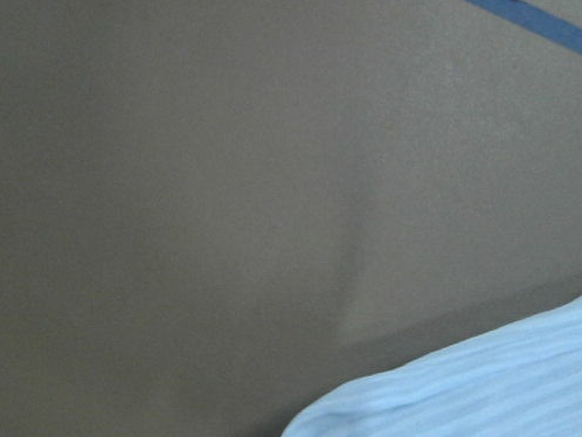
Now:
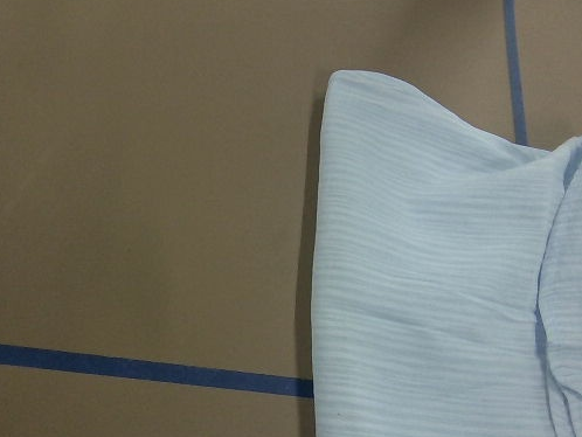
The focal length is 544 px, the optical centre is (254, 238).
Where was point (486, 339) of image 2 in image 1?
out of view
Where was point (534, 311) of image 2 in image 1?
out of view
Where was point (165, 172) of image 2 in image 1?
out of view
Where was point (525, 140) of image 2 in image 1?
out of view
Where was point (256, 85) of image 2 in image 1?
out of view
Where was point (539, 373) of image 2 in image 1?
out of view
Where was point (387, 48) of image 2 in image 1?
out of view
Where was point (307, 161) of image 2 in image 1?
out of view
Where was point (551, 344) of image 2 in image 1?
out of view
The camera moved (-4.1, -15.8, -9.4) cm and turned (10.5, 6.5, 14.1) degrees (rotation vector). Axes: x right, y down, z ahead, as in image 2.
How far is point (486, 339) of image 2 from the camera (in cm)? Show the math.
Match in image 1: out of view, so can't triangulate
Depth by eye ≈ 33.3 cm
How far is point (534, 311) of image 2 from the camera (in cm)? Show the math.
Match in image 1: out of view, so can't triangulate
Depth by eye ≈ 34.7 cm
